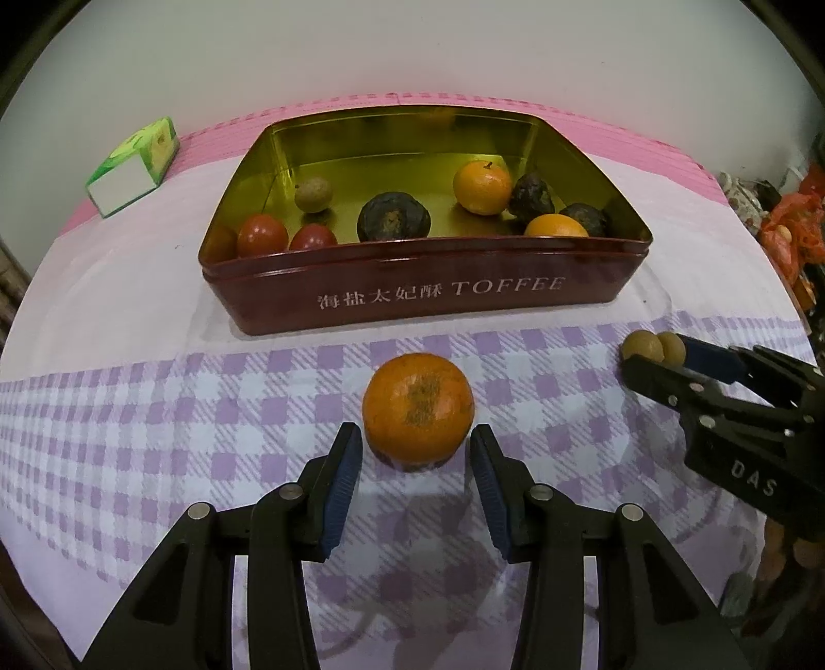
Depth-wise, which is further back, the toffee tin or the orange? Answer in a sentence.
Out of the toffee tin and the orange, the one further from the camera is the toffee tin.
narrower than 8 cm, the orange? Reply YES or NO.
YES
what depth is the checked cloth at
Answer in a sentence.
From the viewpoint of this photo, the checked cloth is 12.1 cm away.
